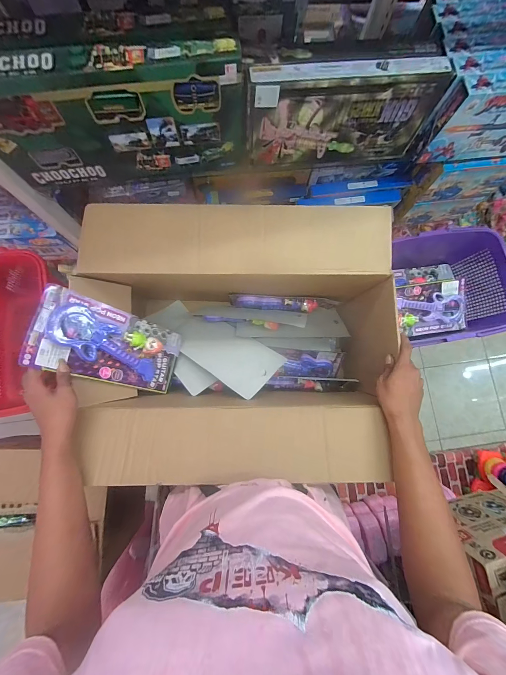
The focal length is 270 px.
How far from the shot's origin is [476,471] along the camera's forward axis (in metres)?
1.34

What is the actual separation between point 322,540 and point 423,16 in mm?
1087

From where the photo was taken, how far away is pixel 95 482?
1.547 ft

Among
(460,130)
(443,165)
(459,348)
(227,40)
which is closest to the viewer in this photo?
(227,40)

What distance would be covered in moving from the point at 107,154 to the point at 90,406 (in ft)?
1.89

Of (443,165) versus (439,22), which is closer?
(439,22)

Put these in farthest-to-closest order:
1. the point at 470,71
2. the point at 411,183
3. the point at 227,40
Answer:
the point at 411,183
the point at 470,71
the point at 227,40

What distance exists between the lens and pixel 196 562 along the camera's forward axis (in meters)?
0.29

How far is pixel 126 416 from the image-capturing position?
1.695 ft

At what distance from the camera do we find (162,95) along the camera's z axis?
1.766 feet

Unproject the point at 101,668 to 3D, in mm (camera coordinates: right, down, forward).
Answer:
(-112, 244, 202)

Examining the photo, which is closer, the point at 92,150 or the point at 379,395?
the point at 379,395

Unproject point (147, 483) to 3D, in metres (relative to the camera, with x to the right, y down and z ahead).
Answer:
(-0.183, 0.253, 0.476)

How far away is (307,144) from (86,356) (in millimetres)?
715

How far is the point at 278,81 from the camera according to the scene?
1.812 feet

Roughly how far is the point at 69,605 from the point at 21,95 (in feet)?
2.68

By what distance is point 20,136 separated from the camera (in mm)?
565

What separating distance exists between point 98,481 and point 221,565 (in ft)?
0.98

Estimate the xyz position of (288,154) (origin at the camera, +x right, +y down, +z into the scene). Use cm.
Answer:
(9.2, -47.3, 70.9)

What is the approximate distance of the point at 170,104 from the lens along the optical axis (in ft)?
1.83

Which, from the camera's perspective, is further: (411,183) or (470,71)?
(411,183)

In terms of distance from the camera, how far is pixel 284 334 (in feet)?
2.73

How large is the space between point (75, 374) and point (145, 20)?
0.66m
